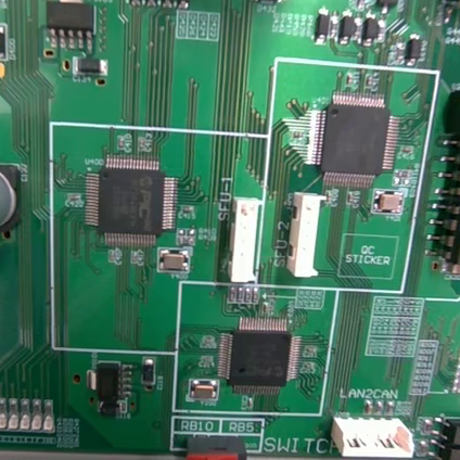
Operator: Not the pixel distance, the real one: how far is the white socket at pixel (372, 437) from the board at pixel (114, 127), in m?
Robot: 0.068
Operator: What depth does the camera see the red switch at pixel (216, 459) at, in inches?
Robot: 2.8
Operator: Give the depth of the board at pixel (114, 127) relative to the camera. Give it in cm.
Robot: 6.3
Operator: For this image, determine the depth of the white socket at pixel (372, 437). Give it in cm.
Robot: 7.4
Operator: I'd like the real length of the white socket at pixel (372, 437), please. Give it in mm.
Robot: 13
